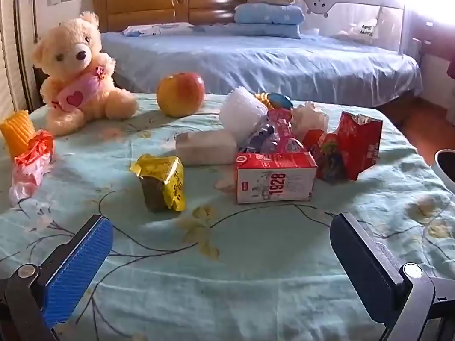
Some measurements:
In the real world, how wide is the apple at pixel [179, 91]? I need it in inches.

3.6 in

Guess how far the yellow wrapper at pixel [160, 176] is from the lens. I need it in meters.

0.254 m

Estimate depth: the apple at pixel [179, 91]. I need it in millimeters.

460 mm

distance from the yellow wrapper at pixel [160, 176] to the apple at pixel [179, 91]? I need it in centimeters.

24.0 cm

